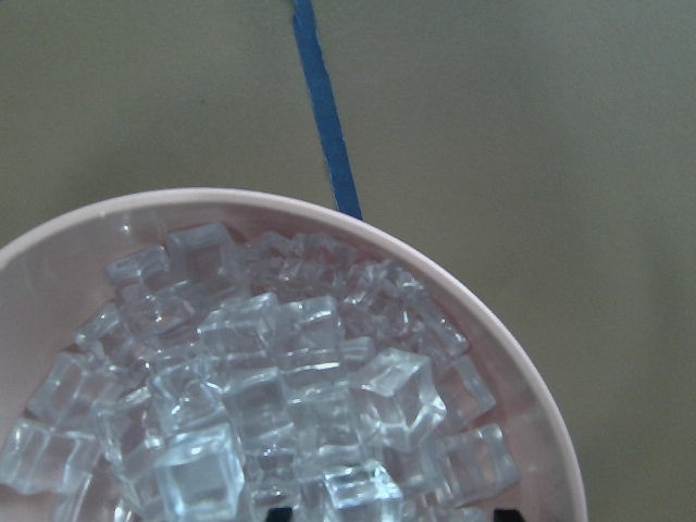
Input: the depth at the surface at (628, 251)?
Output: 8.6 in
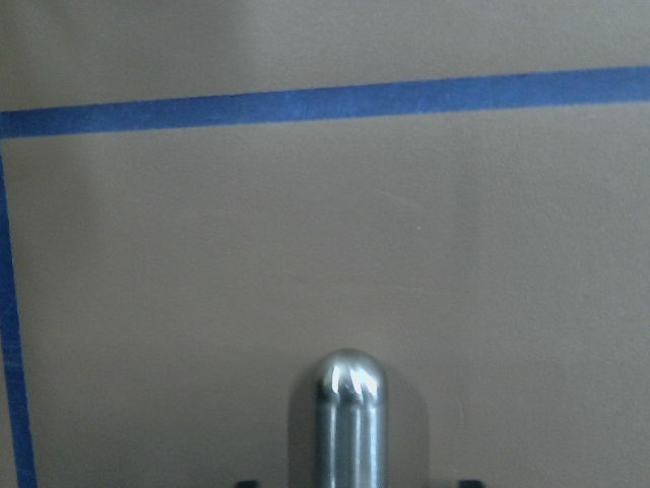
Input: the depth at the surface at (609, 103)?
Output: 5.3 in
